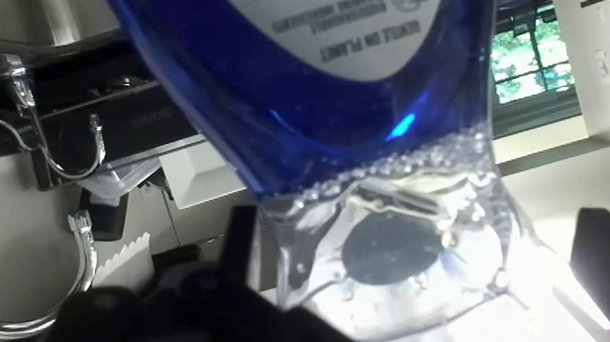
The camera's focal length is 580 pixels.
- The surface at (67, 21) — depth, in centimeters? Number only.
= 77.5
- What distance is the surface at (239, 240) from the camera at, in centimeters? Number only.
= 13.5
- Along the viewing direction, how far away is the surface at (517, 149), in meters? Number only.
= 6.037
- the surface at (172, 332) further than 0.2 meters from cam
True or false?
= false
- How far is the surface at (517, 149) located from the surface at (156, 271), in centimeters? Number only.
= 573.4
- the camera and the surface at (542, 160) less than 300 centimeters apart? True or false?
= false
